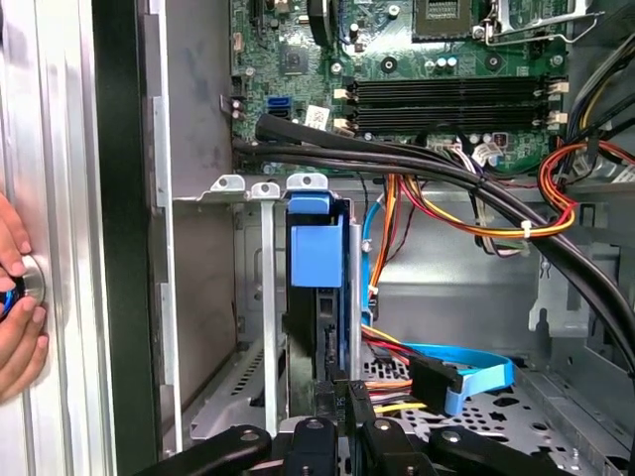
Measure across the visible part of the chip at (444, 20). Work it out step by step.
Actual size ≈ 4.1 cm
Edges: (414, 20), (471, 20)
Size in the image = 471 - 414 = 57 px
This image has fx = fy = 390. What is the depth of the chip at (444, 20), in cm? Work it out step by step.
Depth = focal length × actual size / size in the image = 390 × 4.1 / 57 = 28.1 cm
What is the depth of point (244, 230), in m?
0.328
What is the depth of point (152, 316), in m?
0.161
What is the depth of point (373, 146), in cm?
23.2
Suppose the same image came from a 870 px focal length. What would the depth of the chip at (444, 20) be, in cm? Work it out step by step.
Depth = focal length × actual size / size in the image = 870 × 4.1 / 57 = 62.6 cm
